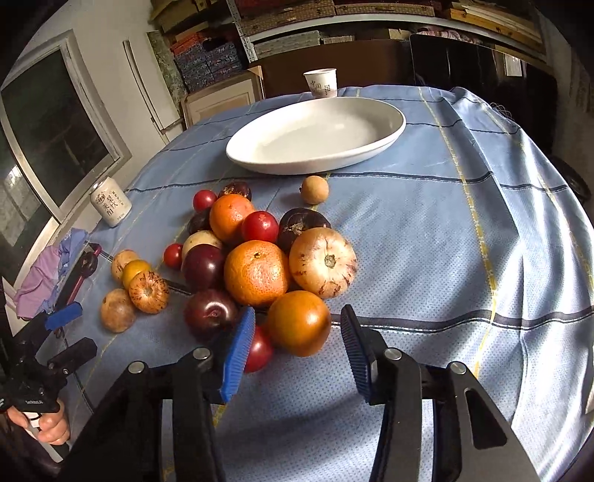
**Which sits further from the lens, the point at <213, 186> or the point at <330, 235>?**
The point at <213, 186>

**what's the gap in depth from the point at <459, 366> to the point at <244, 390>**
61 millimeters

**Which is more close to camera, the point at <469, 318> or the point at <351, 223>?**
The point at <469, 318>

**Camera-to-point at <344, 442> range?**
86 millimeters

